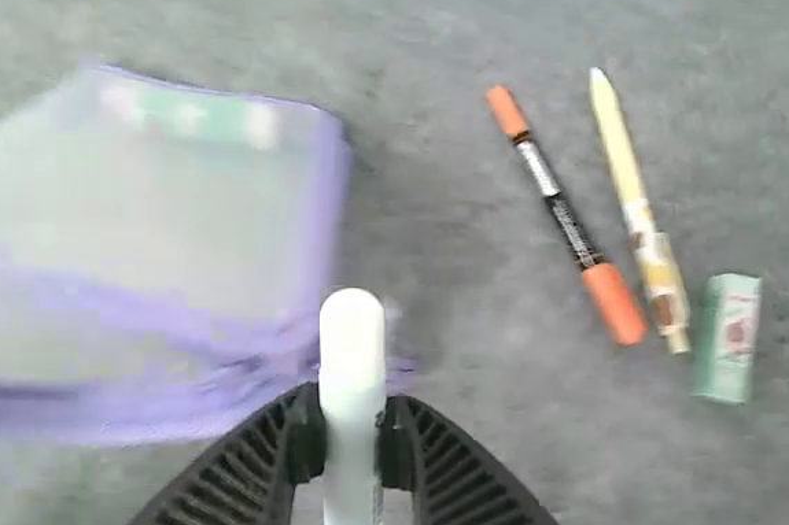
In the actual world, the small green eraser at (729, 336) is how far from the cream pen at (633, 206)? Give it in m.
0.075 m
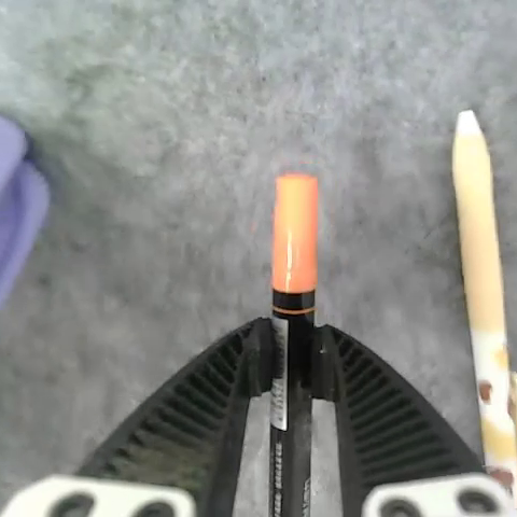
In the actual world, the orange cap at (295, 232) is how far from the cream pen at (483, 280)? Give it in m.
0.067 m
